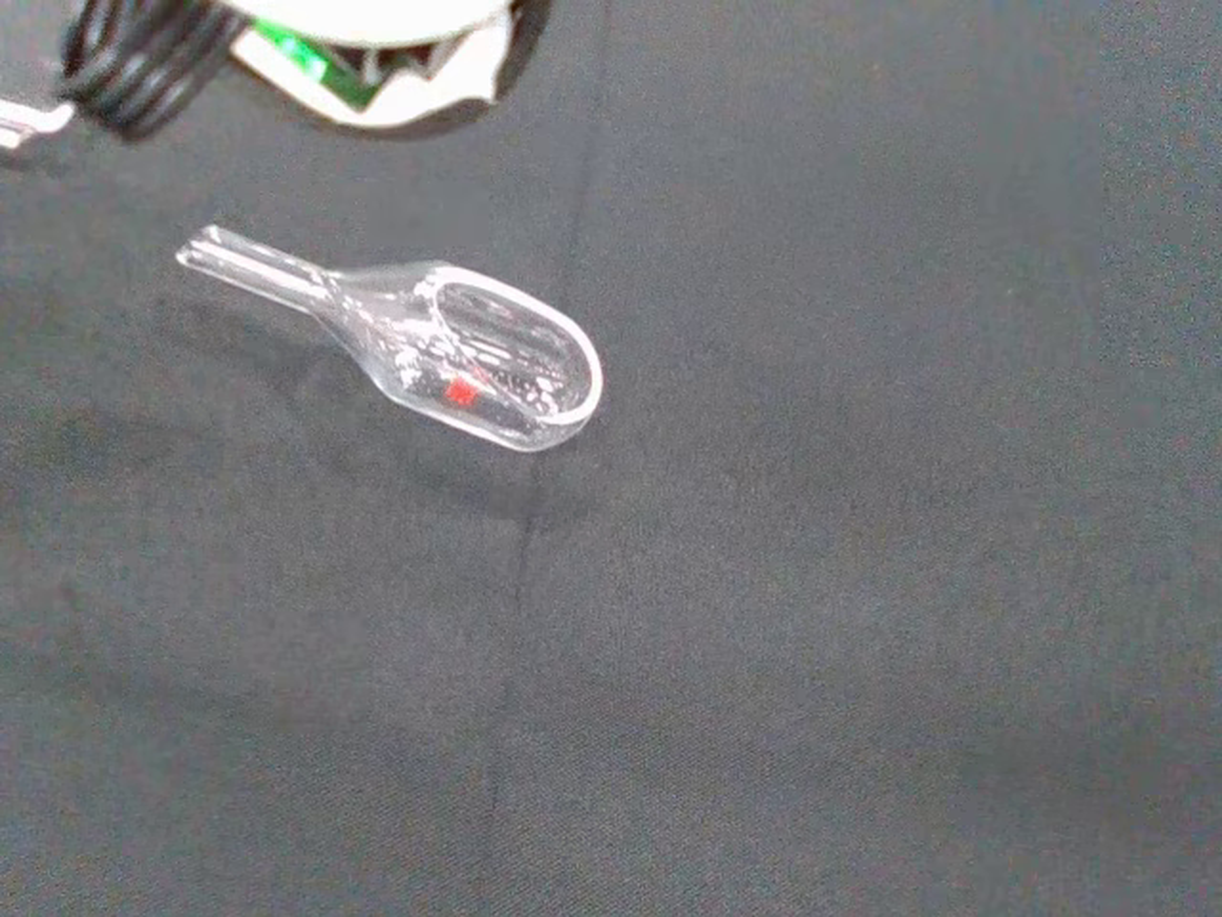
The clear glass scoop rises 2.4 centimeters from the table.
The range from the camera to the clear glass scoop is 28.5 centimeters.
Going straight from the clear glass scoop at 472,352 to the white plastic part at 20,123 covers 14.0 centimeters.
